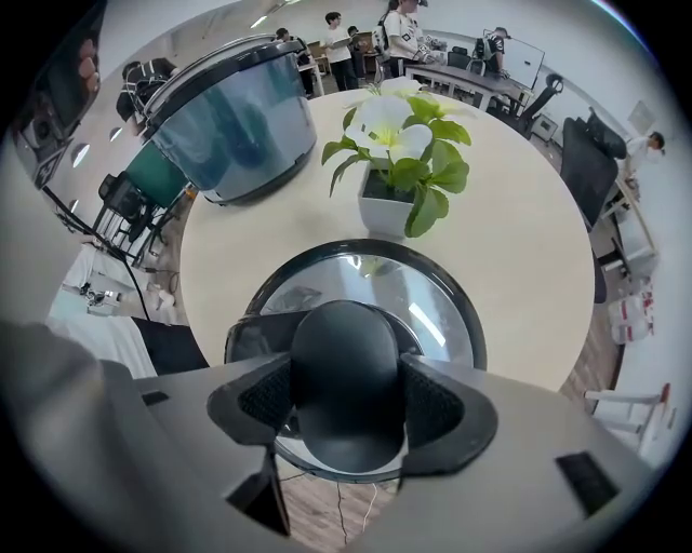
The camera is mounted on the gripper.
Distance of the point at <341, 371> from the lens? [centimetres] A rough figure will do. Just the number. 9
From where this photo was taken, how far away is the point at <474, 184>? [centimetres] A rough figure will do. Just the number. 22
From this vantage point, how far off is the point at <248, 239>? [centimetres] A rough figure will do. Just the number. 23
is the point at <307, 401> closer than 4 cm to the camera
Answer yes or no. No.
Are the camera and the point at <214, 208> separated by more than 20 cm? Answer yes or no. Yes.
